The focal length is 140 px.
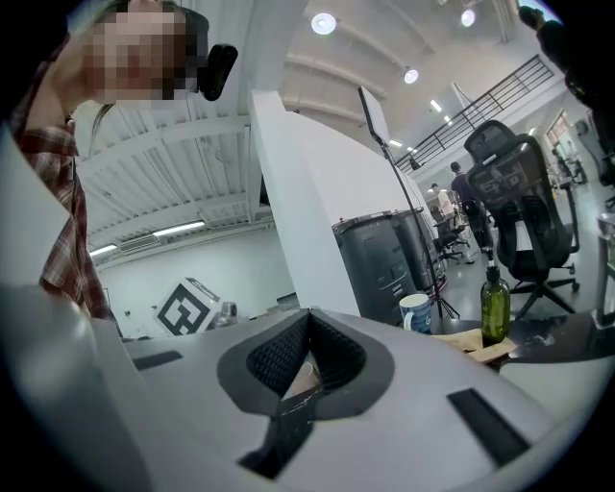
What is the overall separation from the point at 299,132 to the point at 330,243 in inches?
93.31

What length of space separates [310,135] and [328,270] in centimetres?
250.3

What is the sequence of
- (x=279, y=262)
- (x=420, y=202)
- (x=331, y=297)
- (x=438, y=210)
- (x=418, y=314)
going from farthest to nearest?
(x=279, y=262)
(x=420, y=202)
(x=438, y=210)
(x=331, y=297)
(x=418, y=314)

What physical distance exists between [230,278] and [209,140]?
342.0cm

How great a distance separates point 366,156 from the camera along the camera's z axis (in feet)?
8.77

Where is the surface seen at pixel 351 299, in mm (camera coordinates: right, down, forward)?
(215, 296, 706)

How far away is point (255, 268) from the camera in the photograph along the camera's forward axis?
4.05 meters

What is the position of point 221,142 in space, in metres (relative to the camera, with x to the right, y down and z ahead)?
(-1.196, -1.352, 1.576)

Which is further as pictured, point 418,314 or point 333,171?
point 333,171

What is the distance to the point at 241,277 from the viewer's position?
3.87 metres

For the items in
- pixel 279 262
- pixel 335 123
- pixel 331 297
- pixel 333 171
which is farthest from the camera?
pixel 335 123

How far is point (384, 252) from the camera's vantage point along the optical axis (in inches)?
41.50

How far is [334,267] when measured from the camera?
71.5 centimetres

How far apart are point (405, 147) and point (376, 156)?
414.1 cm

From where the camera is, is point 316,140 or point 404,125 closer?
point 316,140

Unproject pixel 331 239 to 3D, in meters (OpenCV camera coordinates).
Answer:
(0.112, -0.011, 0.747)

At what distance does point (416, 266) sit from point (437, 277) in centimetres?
39.8

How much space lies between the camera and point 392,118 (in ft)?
15.06

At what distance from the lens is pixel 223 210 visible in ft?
10.63

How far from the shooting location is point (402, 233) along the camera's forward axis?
1.49 metres

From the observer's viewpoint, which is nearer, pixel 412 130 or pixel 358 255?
pixel 358 255

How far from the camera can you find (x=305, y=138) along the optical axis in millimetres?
2128

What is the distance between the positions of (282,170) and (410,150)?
715.2 cm
